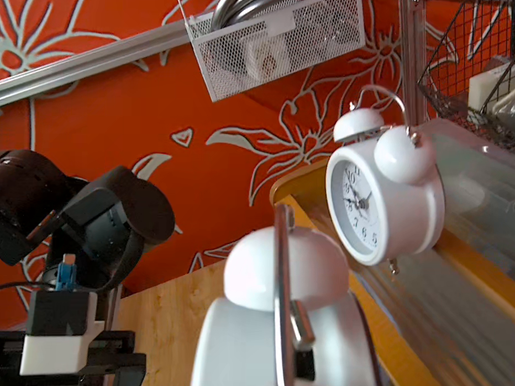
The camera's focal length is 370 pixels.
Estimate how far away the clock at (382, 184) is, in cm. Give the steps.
Actual span ≈ 9.6 cm
Opposite edges: (365, 108), (399, 255)
Span in the image = √((399 - 365)² + (255 - 108)²) = 151 px
Distance from the camera = focal length × actual span / span in the image = 370 × 9.6 / 151 = 23.5 cm
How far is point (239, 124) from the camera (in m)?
0.743
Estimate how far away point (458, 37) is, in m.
0.637
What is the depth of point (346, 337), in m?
0.094
